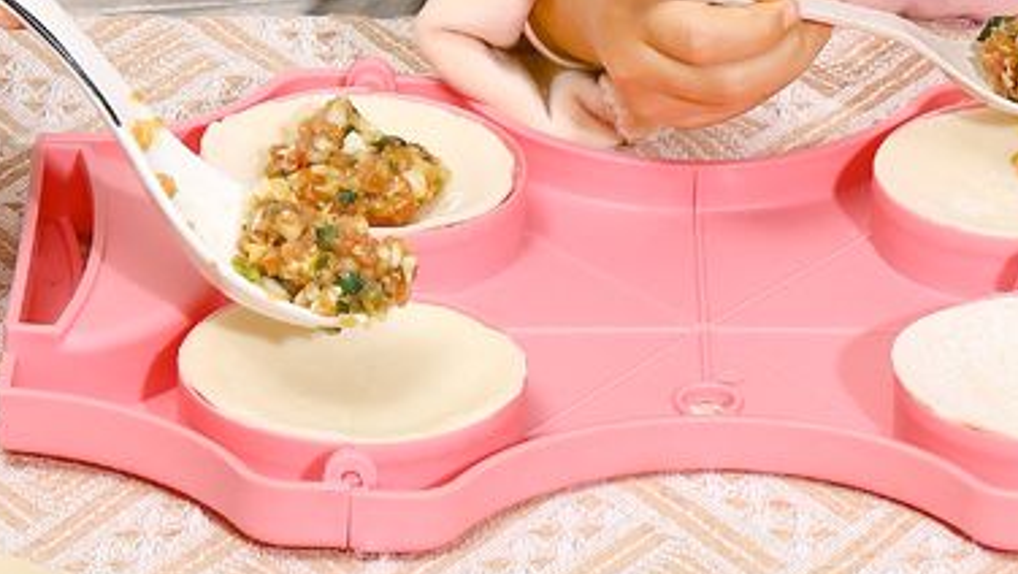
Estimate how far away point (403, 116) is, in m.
1.27
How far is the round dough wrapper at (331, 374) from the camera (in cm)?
118.4
